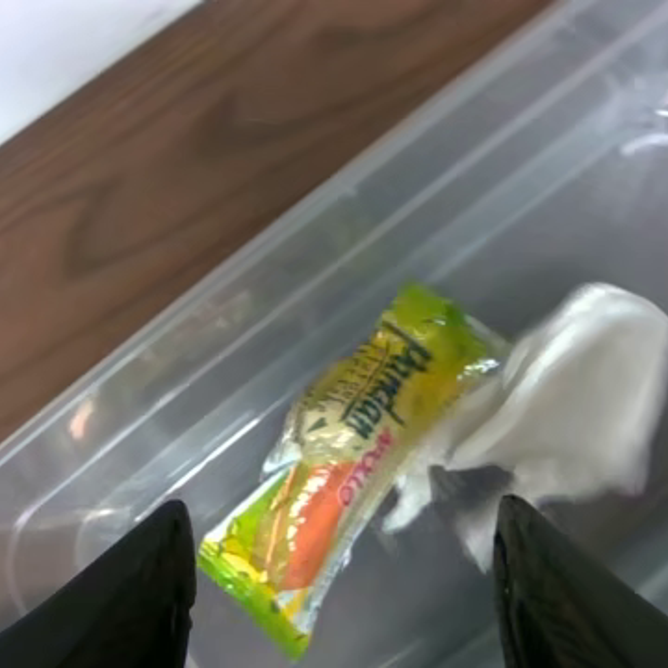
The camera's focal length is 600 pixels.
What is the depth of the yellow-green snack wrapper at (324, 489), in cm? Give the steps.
True size ≈ 13.0 cm
Edges: (245, 608), (449, 303)
Size in pixels = √((449 − 245)² + (608 − 303)²) = 367 px
Distance = focal length × true size ÷ size in pixels = 600 × 13.0 ÷ 367 = 21.3 cm
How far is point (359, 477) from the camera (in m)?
0.212
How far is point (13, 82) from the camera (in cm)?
30.7
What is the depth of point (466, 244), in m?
0.250
